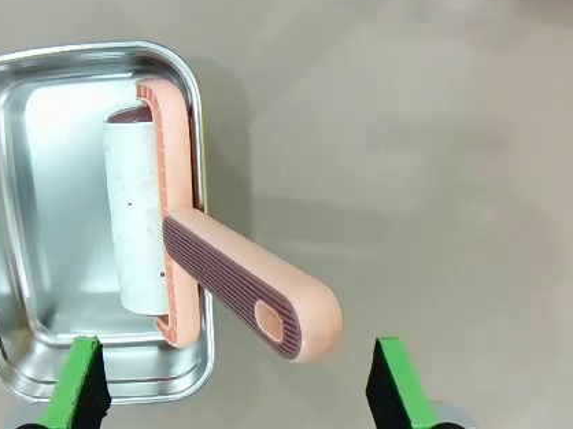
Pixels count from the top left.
Calculate the distance from the spot at (479, 172) to the spot at (199, 129). Report lengths in inches. Roughly 7.4 inches in a straight line.
Okay, the spot at (209, 361) versus the spot at (372, 309): which one's closer to the camera? The spot at (209, 361) sits closer.
From the spot at (311, 44), how far is the spot at (209, 361)? Report lengths in inches. approx 7.1 inches
Which one is farther, camera-wise: the spot at (199, 129) or the spot at (479, 172)? I'd go with the spot at (479, 172).
what is distance of the spot at (421, 262) to the camera
Report lengths in inches. Approximately 12.5 inches.
